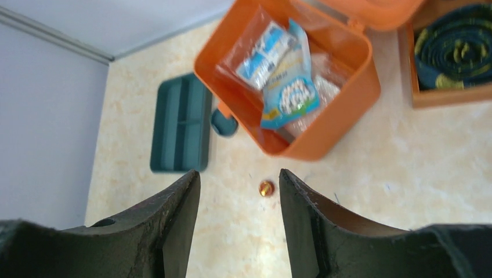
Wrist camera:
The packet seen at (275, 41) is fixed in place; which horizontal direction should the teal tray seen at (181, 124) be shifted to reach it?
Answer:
Right
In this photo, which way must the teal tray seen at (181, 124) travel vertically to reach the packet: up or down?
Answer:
Up
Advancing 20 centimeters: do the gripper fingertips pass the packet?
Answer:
No
